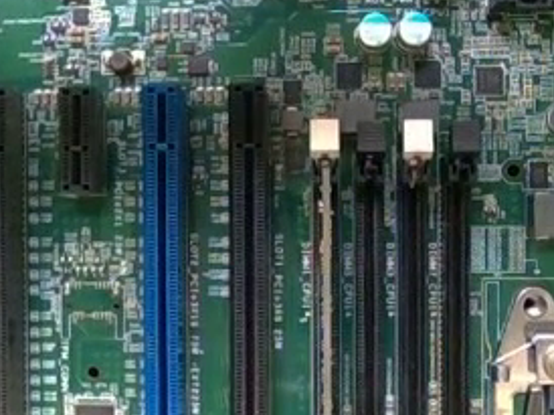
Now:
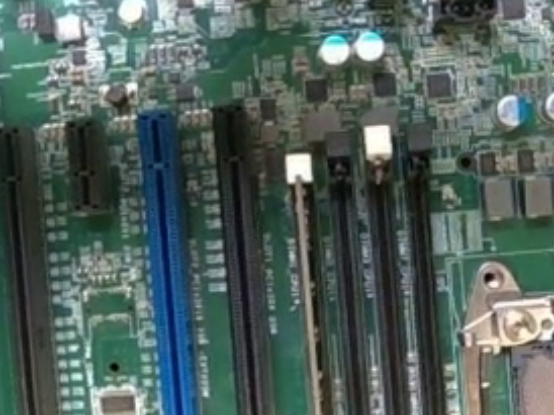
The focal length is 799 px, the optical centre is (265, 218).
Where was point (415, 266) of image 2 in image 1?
[447, 284]
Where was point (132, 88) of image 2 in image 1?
[138, 55]
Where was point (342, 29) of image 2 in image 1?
[384, 7]
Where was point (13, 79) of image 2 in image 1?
[4, 36]
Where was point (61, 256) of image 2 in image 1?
[43, 241]
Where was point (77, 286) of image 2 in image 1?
[59, 277]
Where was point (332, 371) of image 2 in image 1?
[342, 397]
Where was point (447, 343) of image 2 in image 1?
[476, 375]
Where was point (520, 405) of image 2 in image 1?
out of view
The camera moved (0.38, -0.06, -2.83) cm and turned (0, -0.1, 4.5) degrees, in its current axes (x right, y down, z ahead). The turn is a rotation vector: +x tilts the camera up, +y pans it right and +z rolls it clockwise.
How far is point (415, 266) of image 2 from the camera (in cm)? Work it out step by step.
Match in image 1: (447, 284)
Lens distortion: small
Without the rotation = (447, 284) rotated by (0, 0.1, -4.5) degrees = (453, 269)
Shift in x = 453 - 415 = 38 px
Pixels from centre = 453 - 265 = 188 px
Depth = (focal length × move right - pixels from centre × move ahead) / shift = (799 × 0.38 - 188 × (-2.83)) / 38 = (303.62 - (-532.04)) / 38 = 835.66 / 38 = 22.0 cm
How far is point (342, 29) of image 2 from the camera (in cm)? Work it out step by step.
Match in image 1: (384, 7)
Lens distortion: small
Without the rotation = (384, 7) rotated by (0, 0.1, -4.5) degrees = (368, -2)
Shift in y = -2 - 29 = -31 px
Pixels from centre = -2 - 218 = -220 px
Depth = (focal length × move down - pixels from centre × move ahead) / shift = (799 × (-0.06) - (-220) × (-2.83)) / (-31) = (-47.94 - 622.6) / (-31) = -670.54 / (-31) = 21.6 cm
